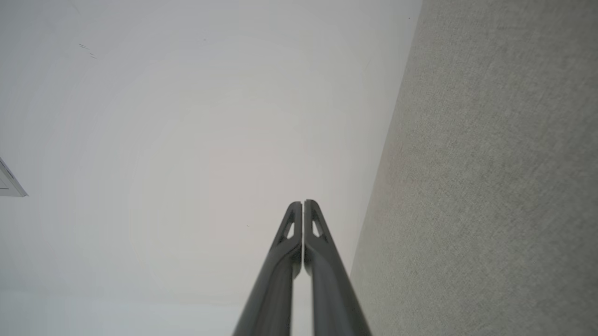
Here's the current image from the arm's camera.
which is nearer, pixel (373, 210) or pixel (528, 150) pixel (528, 150)
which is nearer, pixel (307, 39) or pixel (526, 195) pixel (526, 195)
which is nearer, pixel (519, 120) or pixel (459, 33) pixel (519, 120)
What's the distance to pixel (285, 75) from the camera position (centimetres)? 48.3 centimetres
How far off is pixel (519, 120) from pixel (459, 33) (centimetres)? 11.2 centimetres
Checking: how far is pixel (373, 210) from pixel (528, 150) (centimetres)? 30.2 centimetres
